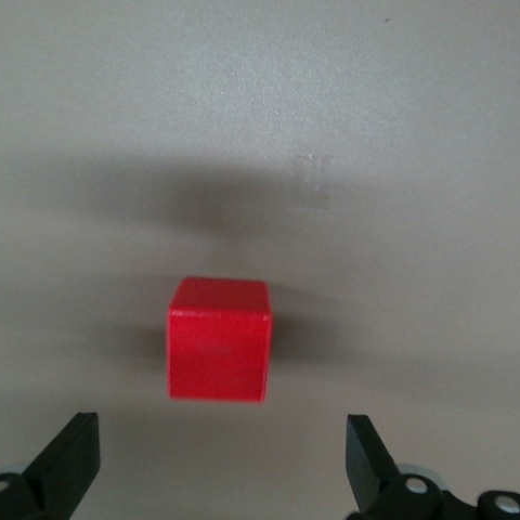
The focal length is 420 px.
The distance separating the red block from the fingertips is 2 in.
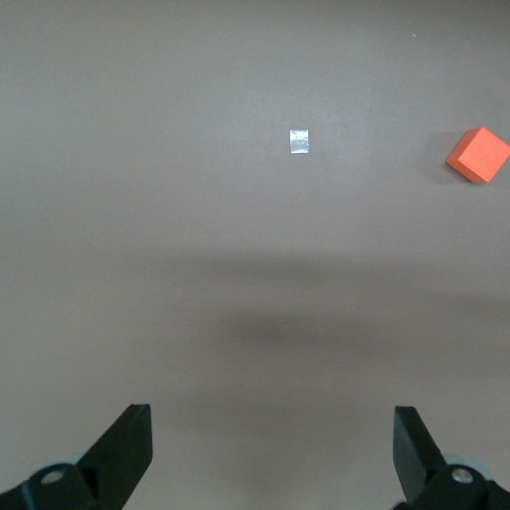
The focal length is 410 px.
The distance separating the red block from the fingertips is 18 in.
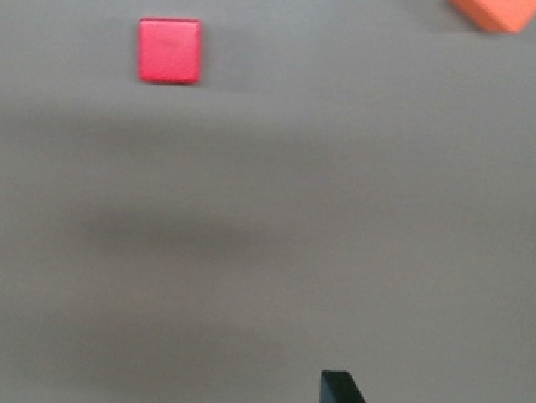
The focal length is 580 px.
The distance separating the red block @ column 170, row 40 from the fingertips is 13 in.
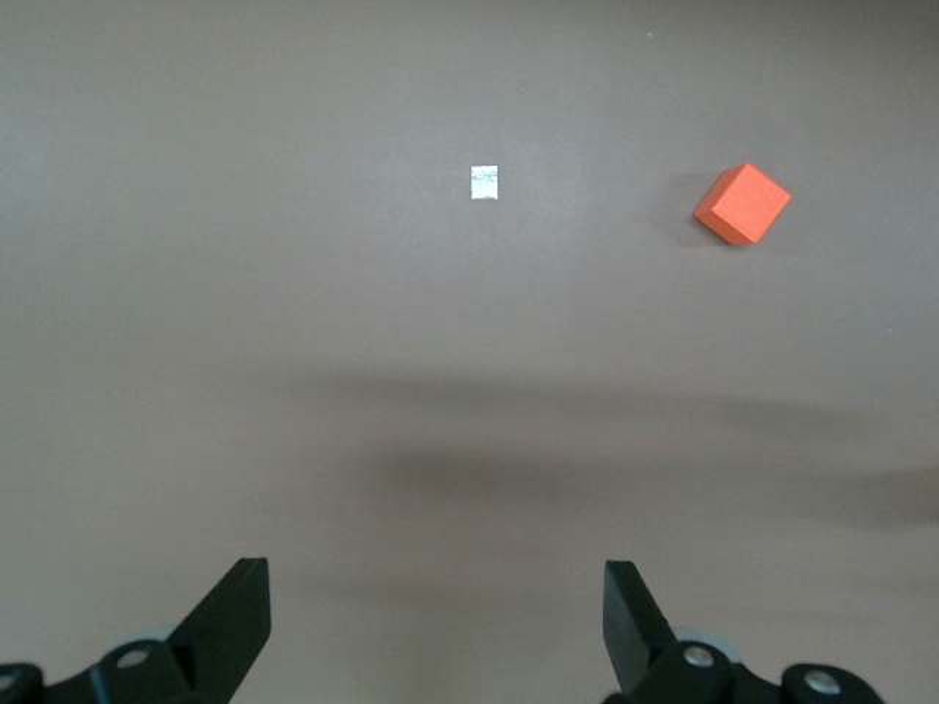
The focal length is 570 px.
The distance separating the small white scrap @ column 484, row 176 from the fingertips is 17 in.
